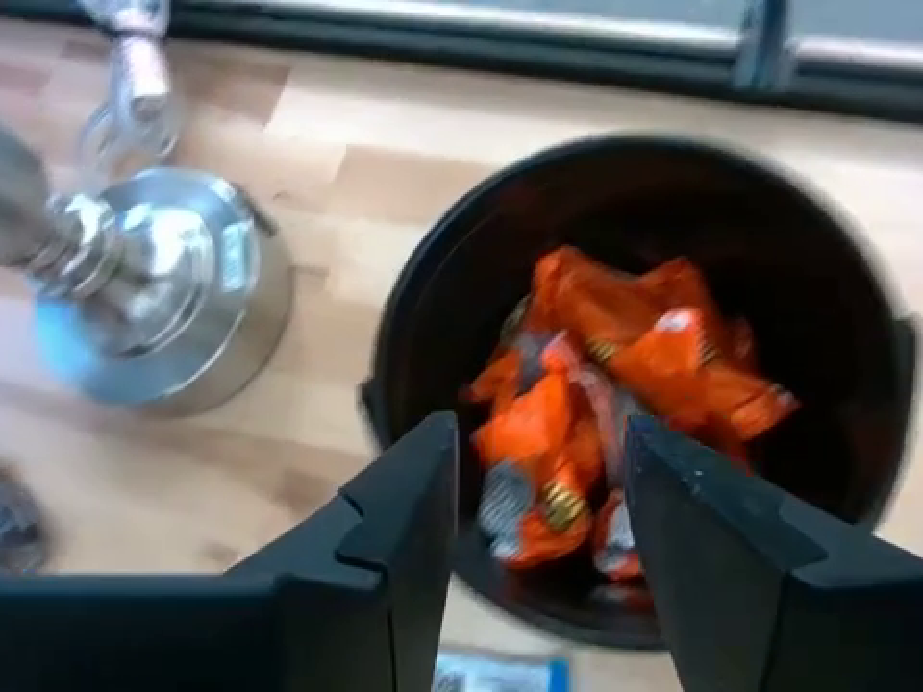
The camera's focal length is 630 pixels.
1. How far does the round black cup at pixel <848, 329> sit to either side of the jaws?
right by 9.3 centimeters
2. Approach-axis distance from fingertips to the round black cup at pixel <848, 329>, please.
7.6 centimeters
